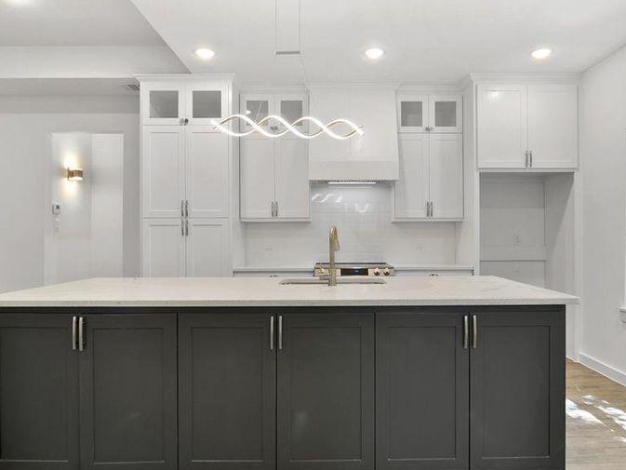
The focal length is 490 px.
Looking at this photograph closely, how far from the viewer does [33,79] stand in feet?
15.3

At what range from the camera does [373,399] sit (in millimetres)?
2269

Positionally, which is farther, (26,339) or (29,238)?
(29,238)

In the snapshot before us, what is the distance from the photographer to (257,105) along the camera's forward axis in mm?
4936

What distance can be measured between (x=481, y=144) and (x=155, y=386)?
351cm

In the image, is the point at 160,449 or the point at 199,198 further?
the point at 199,198

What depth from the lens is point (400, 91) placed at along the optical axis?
4.86 meters

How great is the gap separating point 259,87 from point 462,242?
253 centimetres

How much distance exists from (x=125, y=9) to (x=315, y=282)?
258 centimetres

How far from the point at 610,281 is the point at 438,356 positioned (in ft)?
8.41

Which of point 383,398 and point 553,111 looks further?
point 553,111

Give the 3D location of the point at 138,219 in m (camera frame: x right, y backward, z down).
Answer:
(-1.81, -5.23, -0.17)

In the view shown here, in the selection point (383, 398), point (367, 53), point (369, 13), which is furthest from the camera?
point (367, 53)

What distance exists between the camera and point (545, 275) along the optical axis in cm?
503

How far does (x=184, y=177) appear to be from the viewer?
457 centimetres

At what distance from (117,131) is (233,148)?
1.39 m

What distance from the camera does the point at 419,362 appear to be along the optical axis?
2.27m

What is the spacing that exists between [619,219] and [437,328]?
2.50 metres

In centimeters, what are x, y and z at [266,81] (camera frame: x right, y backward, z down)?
(-44, -480, -149)

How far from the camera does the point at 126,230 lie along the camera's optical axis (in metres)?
5.20

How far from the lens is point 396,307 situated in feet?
7.43

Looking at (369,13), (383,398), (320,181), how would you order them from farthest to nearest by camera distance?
(320,181) → (369,13) → (383,398)

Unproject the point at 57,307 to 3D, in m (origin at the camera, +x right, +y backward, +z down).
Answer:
(-1.16, -2.32, 0.33)
